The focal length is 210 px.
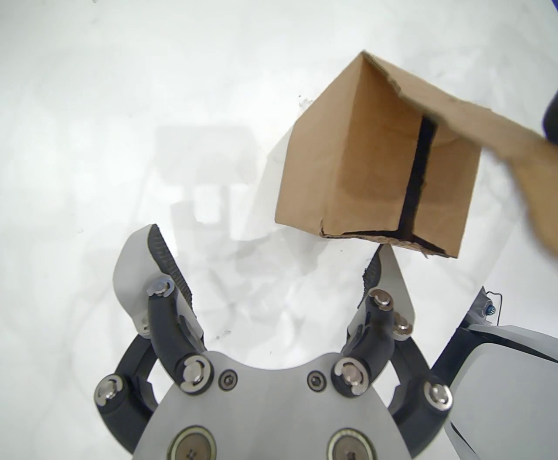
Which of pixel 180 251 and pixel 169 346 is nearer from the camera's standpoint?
pixel 169 346

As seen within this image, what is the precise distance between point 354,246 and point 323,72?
5.64 inches

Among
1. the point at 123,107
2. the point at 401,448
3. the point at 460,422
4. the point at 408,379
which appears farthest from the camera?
the point at 460,422

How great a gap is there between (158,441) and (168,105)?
0.170 meters

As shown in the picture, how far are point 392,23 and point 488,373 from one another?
1.506 ft

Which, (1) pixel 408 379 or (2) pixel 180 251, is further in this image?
(2) pixel 180 251

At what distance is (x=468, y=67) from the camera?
0.617ft

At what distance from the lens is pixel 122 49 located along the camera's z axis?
0.126 metres

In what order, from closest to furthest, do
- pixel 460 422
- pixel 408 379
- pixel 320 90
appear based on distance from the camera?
pixel 408 379, pixel 320 90, pixel 460 422

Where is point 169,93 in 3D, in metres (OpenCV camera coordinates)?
(-0.069, -0.096, 0.136)

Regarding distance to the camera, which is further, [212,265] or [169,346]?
[212,265]

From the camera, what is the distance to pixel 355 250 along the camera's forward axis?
0.607 feet

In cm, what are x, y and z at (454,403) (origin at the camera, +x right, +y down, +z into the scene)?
(27.9, 25.7, 28.8)

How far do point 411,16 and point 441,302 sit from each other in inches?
11.12

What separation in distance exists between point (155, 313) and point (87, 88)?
0.514 ft

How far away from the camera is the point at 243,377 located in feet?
0.188

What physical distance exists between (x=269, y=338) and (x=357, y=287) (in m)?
0.091

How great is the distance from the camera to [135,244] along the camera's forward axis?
7.8cm

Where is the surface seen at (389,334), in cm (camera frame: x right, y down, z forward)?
(3.9, 3.3, 6.8)

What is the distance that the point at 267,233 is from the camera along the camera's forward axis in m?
0.165

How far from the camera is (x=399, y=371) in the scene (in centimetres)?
7.3

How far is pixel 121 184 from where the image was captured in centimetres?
13.7

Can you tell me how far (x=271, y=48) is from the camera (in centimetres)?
14.7
